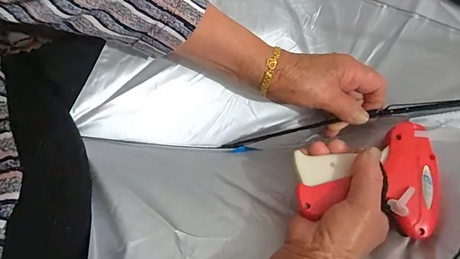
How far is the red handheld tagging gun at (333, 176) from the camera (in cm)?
29.4
